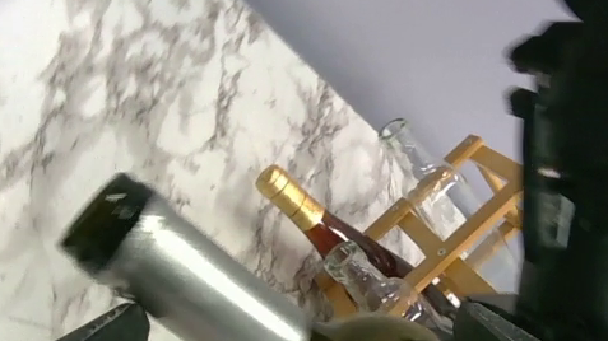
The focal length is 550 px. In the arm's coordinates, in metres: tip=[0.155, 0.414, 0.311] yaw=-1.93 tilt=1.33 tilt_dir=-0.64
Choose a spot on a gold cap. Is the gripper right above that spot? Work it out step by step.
Gold cap: pixel (283, 190)
Spot straight below the gripper: (275, 319)
Error right in the picture ≈ 0.201 m
Error up in the picture ≈ 0.173 m
Picture right, in the arm's axes = (cos(yaw), sin(yaw)) = (cos(-1.93), sin(-1.93)) = (-0.352, -0.936)
Picture up, in the arm's axes = (-sin(yaw), cos(yaw)) = (0.936, -0.352)
Move = error right * picture right + error up * picture up = 0.201 * (-0.352, -0.936) + 0.173 * (0.936, -0.352) = (0.091, -0.249) m
Target = tip + move = (0.155, 0.414) + (0.091, -0.249) = (0.246, 0.165) m
Length of the move = sqrt(0.091^2 + (-0.249)^2) = 0.265 m
Lined up (within 0.02 m)? 0.265 >= 0.02, so no
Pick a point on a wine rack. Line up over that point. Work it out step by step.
Wine rack: pixel (488, 228)
Spot straight below the gripper: (275, 319)
Error right in the picture ≈ 0.325 m
Error up in the picture ≈ 0.138 m
Picture right, in the arm's axes = (cos(yaw), sin(yaw)) = (cos(-1.93), sin(-1.93)) = (-0.352, -0.936)
Picture up, in the arm's axes = (-sin(yaw), cos(yaw)) = (0.936, -0.352)
Move = error right * picture right + error up * picture up = 0.325 * (-0.352, -0.936) + 0.138 * (0.936, -0.352) = (0.015, -0.353) m
Target = tip + move = (0.155, 0.414) + (0.015, -0.353) = (0.170, 0.061) m
Length of the move = sqrt(0.015^2 + (-0.353)^2) = 0.353 m
Lined up to begin with (within 0.02 m)? 0.353 >= 0.02, so no
